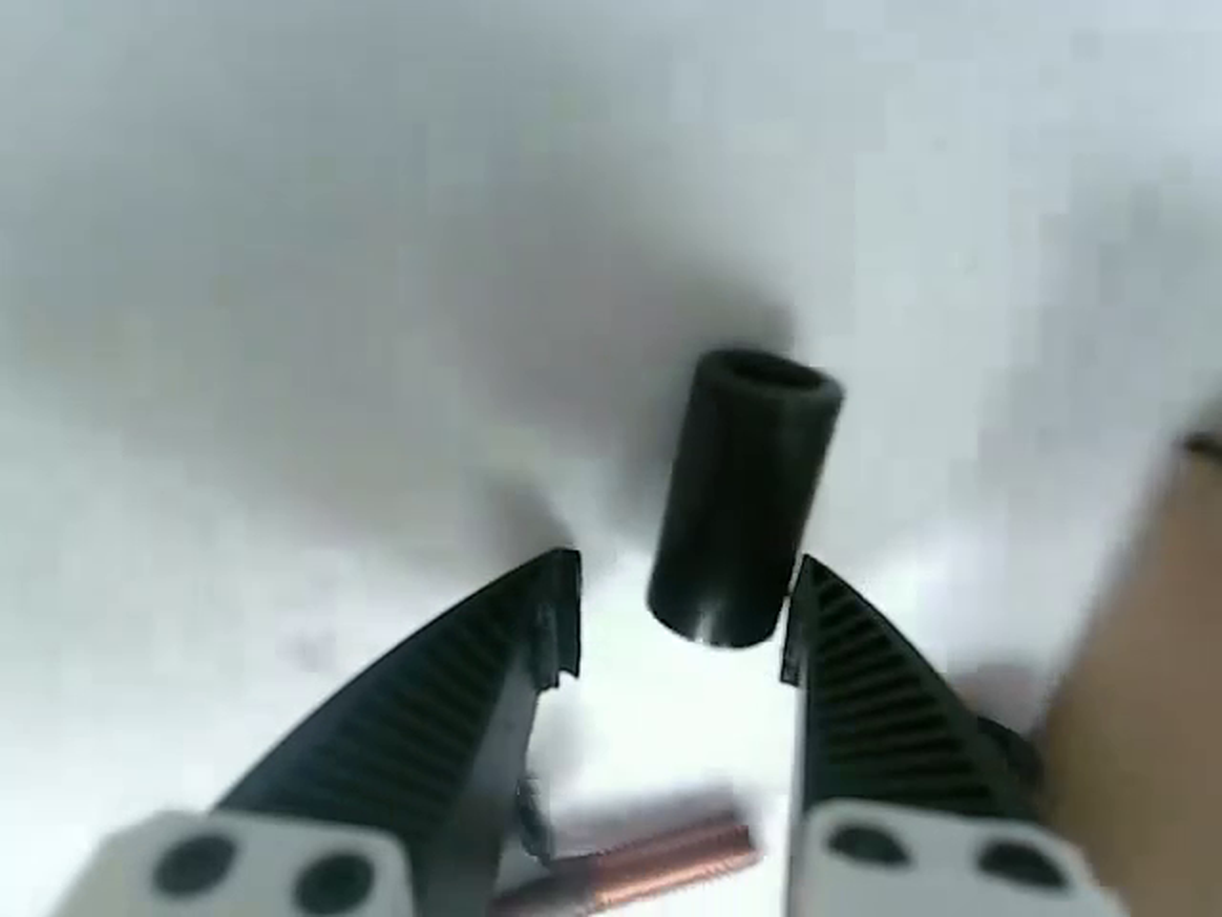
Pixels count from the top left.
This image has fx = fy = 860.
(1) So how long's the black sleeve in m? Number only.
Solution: 0.038
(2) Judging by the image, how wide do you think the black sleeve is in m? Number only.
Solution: 0.018
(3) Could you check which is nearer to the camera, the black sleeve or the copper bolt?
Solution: black sleeve
